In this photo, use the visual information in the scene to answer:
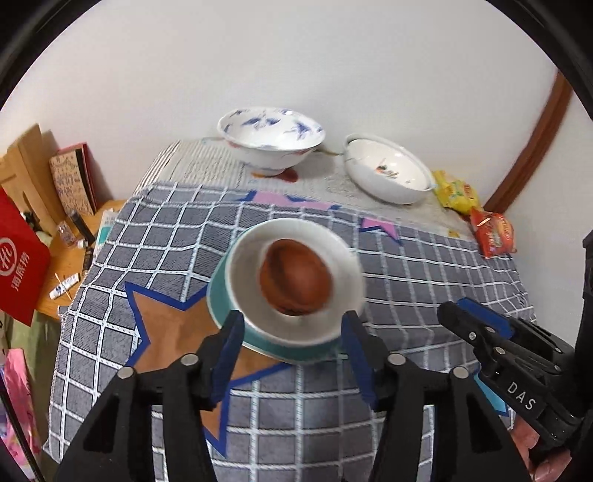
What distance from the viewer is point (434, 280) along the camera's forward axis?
31.4 centimetres

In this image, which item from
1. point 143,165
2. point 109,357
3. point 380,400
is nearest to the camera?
point 380,400

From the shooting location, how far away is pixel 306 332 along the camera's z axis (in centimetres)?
18.1

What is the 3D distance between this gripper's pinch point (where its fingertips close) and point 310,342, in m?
0.05

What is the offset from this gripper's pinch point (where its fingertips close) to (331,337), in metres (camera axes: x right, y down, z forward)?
(0.031, 0.028, 0.041)

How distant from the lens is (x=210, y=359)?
7.7cm

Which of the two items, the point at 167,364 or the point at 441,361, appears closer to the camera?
the point at 167,364

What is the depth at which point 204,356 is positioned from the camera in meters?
0.08

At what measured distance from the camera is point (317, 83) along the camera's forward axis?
0.35 meters

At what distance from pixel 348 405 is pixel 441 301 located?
8.51 inches

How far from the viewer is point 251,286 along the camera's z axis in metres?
0.19

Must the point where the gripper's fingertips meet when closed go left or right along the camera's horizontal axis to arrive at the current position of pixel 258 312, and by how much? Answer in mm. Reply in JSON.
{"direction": "left", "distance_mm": 28}

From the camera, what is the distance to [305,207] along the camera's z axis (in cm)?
32.6

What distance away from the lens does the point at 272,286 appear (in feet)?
0.61

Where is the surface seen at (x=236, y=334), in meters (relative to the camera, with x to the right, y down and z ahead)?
(-0.026, 0.036, 0.101)

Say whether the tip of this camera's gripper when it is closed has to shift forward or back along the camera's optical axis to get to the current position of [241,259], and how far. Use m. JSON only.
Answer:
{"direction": "forward", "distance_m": 0.061}

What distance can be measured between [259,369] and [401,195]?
0.34m

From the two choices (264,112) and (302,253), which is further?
(264,112)

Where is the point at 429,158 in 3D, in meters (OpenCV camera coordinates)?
(0.358, -0.260, 0.481)

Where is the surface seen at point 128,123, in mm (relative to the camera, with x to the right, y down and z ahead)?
(-384, -313, 359)

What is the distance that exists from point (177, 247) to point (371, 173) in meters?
0.31

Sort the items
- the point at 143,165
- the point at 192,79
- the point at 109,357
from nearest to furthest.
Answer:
the point at 109,357 < the point at 192,79 < the point at 143,165

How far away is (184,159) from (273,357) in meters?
0.38

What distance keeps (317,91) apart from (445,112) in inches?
12.44

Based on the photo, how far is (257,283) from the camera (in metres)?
0.19

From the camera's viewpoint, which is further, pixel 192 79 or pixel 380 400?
pixel 192 79

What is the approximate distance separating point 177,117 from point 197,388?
52.0 cm
